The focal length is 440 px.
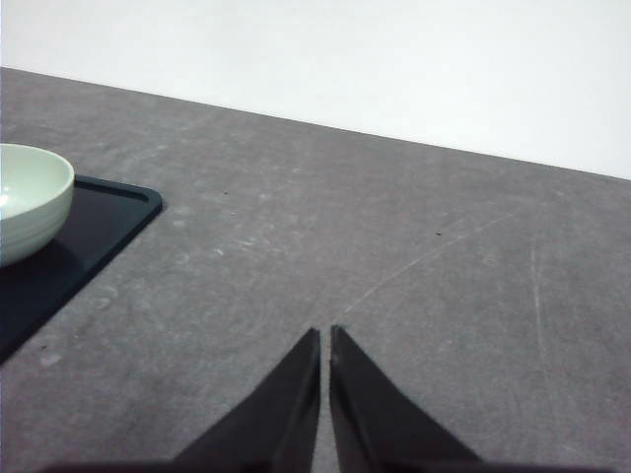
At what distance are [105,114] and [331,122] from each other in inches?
12.97

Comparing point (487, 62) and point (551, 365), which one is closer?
point (551, 365)

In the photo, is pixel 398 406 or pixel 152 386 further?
pixel 152 386

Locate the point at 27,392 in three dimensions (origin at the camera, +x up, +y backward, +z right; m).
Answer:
(-0.085, -0.240, -0.160)

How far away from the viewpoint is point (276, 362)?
0.28 m

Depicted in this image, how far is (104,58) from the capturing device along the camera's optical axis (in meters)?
0.72

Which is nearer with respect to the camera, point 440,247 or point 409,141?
point 440,247

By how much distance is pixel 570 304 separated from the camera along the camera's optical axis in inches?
15.00

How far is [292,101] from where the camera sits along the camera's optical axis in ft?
2.33

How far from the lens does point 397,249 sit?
0.42m

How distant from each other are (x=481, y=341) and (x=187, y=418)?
20.8 centimetres

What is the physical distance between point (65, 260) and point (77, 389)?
124 mm

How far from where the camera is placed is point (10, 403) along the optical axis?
0.23 m

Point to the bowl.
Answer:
(28,198)

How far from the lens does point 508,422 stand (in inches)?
10.54

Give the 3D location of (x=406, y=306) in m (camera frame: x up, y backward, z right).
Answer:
(-0.056, -0.348, 0.065)

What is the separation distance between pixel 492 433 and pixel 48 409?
9.61 inches

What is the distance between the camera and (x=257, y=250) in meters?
0.39
